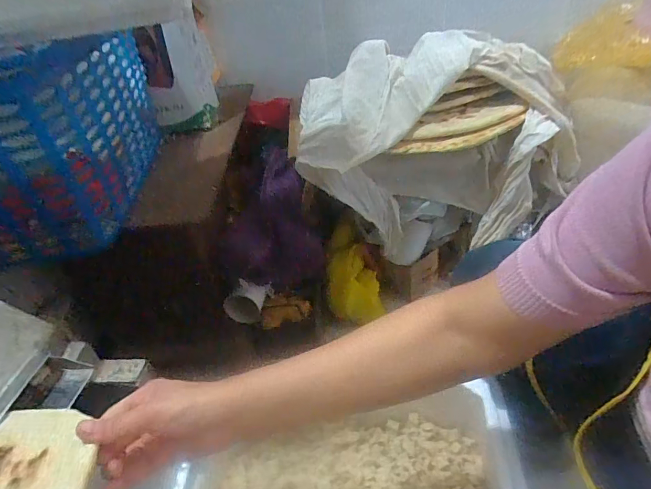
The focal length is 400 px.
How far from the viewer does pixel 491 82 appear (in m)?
0.786

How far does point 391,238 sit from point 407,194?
11.4cm

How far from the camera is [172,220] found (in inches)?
29.17

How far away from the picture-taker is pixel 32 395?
398 millimetres

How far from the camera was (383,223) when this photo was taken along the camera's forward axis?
85.0 cm

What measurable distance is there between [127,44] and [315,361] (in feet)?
2.065

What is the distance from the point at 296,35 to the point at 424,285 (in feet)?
2.741

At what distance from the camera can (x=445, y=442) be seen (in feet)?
2.006

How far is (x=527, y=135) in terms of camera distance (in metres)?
0.761

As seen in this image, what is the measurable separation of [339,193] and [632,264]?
1.872 ft

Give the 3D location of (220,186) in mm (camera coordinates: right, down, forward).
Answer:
(-213, -117, 831)

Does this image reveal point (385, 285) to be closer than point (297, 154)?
No

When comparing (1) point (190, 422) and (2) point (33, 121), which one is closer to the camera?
(1) point (190, 422)

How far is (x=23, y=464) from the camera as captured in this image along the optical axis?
1.081 ft

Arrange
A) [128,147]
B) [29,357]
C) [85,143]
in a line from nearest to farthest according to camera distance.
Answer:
[29,357] < [85,143] < [128,147]

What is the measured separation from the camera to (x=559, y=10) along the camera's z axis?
1.035 m

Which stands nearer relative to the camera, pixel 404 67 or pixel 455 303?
pixel 455 303

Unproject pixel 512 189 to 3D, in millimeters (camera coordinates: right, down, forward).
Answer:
(378, -110, 805)

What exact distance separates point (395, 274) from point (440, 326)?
72.1 cm

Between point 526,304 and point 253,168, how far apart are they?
697 mm

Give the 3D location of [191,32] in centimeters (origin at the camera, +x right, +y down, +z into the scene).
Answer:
(-25.9, -41.1, 79.4)

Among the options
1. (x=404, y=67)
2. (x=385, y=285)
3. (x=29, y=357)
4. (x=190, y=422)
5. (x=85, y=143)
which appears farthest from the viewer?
(x=385, y=285)

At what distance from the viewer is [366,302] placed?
3.556 feet
